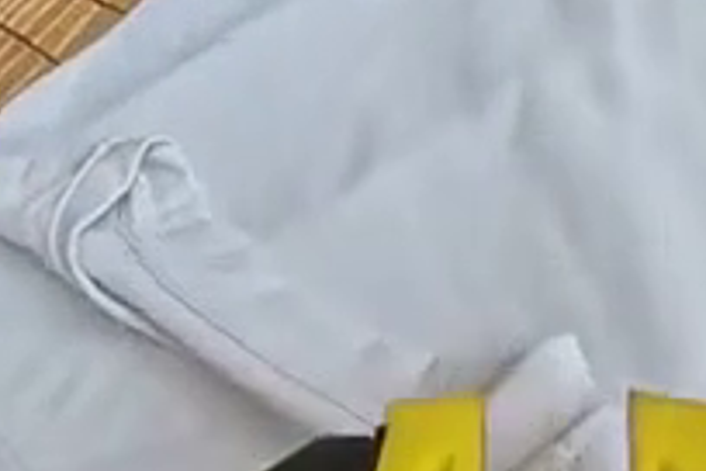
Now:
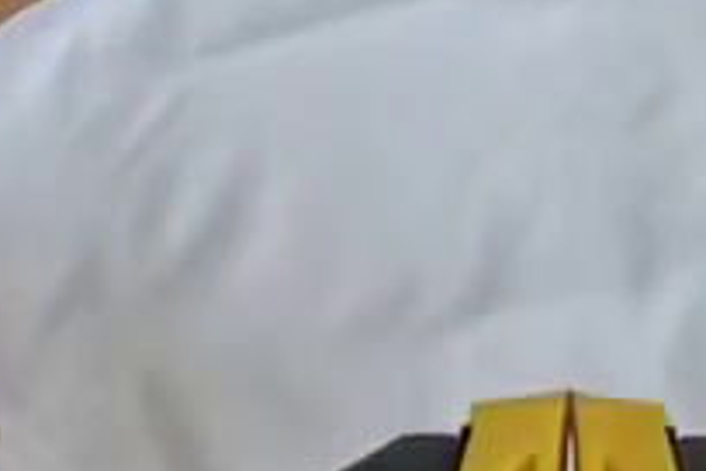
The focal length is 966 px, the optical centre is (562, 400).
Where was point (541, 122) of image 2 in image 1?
[387, 51]
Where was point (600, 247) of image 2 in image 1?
[445, 106]
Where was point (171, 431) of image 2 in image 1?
[132, 362]
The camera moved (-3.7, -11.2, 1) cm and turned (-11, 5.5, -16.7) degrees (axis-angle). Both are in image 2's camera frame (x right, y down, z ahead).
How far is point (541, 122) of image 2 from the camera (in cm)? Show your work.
Match in image 1: (387, 51)
Lens distortion: too large to triangulate
Depth by eye ≈ 26.9 cm
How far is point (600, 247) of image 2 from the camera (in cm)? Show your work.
Match in image 1: (445, 106)
Lens distortion: too large to triangulate
Depth by eye ≈ 25.0 cm
